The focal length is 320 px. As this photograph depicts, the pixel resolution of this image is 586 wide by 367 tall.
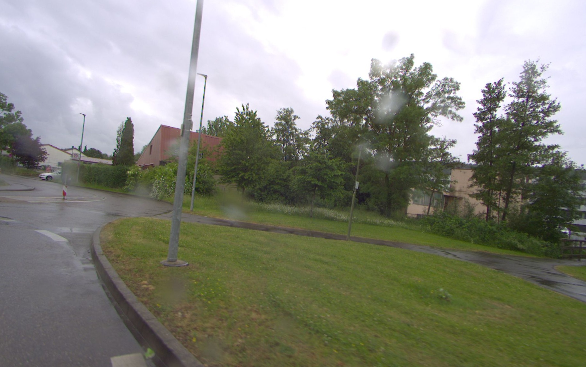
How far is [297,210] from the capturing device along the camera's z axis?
85.9 ft

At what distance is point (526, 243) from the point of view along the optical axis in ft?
66.8

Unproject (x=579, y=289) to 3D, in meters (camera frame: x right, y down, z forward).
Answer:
(8.64, 3.06, 9.58)

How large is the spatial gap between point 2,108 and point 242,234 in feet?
252

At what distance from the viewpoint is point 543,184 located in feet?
90.4

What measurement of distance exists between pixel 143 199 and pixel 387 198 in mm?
21965

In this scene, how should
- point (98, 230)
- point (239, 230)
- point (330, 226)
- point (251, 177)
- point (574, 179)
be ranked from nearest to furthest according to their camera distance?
point (98, 230) < point (239, 230) < point (330, 226) < point (251, 177) < point (574, 179)

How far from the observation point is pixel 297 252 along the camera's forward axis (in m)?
8.79

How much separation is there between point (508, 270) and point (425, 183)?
651 inches

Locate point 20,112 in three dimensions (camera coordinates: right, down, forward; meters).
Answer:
(-56.59, -14.07, 65.72)

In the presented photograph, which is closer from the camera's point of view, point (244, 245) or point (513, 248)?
point (244, 245)

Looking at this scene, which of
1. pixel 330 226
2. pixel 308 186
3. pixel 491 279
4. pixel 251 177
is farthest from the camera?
pixel 308 186

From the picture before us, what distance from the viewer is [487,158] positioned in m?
25.0

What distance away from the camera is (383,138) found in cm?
2749

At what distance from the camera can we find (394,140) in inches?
1342

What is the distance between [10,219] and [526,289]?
13.7 m

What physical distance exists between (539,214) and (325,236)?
21.0m

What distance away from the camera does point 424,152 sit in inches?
1121

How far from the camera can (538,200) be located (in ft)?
88.9

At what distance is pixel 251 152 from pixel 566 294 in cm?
1962

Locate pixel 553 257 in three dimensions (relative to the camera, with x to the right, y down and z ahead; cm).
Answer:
(1679, 458, 2054)

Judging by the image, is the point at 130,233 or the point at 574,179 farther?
the point at 574,179

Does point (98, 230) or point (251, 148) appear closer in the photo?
point (98, 230)
